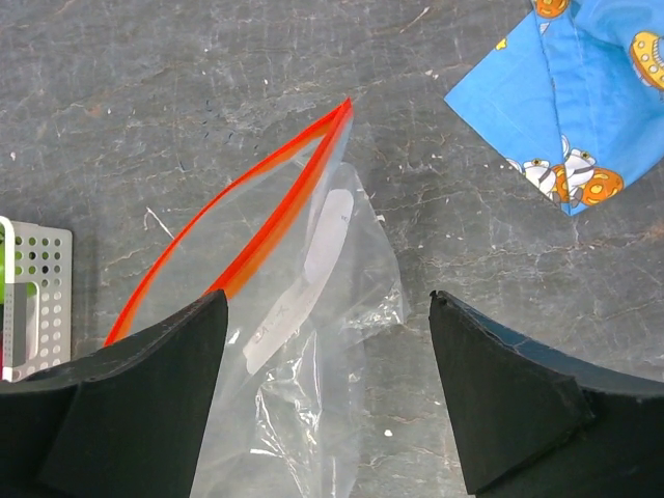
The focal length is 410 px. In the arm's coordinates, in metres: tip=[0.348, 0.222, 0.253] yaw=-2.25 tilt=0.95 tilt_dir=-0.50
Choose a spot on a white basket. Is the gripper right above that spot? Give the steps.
White basket: pixel (37, 251)
Where the gripper would land: (389, 277)
Gap right in the picture: about -0.355 m
Gap up in the picture: about 0.027 m
Picture right, in the arm's axes = (cos(yaw), sin(yaw)) = (cos(-2.25), sin(-2.25)) = (-0.628, -0.778)
Picture up, in the arm's axes = (-sin(yaw), cos(yaw)) = (0.778, -0.628)
Move = gap right * picture right + gap up * picture up = -0.355 * (-0.628, -0.778) + 0.027 * (0.778, -0.628) = (0.244, 0.259) m
Goal = tip + move = (0.348, 0.222) + (0.244, 0.259) = (0.592, 0.481) m
Length of the move = sqrt(0.244^2 + 0.259^2) = 0.356 m
Lined up (within 0.02 m)? 0.356 >= 0.02, so no
